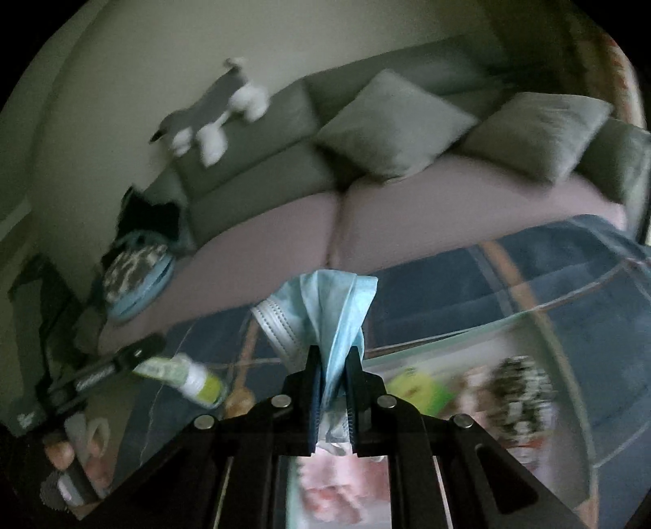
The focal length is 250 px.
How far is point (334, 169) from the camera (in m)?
0.874
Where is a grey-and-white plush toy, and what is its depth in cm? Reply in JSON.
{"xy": [199, 122], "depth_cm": 84.6}
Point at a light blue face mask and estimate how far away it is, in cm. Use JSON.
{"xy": [322, 307], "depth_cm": 12.9}
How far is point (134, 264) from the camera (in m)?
0.855
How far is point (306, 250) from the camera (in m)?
0.608
